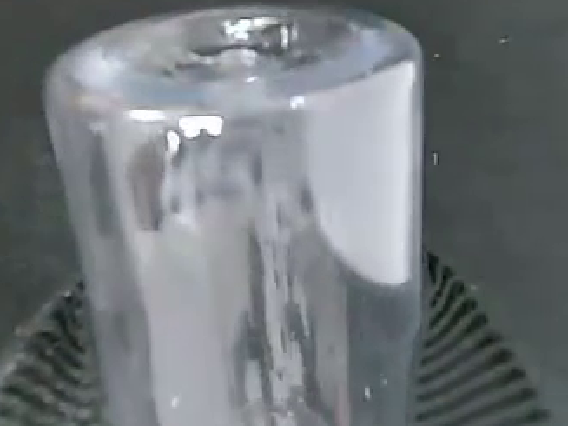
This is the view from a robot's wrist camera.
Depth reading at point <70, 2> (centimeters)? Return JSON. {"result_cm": 15.9}
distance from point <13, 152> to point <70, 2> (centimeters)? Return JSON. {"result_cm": 3.2}
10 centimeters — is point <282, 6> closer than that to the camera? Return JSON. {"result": false}
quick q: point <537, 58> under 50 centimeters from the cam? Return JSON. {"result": true}
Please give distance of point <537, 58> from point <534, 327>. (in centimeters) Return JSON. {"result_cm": 7.2}
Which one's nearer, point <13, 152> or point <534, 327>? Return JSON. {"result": "point <13, 152>"}
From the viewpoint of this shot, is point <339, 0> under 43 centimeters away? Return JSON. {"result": true}
